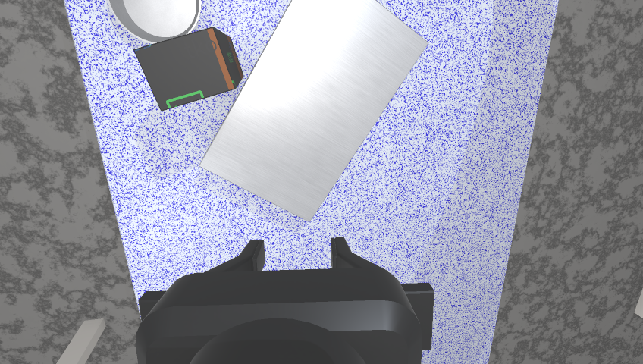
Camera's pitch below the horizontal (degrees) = 68
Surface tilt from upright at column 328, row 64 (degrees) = 90
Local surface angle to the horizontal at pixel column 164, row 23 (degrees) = 0
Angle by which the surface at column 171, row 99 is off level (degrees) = 0
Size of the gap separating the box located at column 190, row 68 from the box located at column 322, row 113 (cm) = 0.4
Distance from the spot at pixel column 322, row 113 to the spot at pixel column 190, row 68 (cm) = 16.1
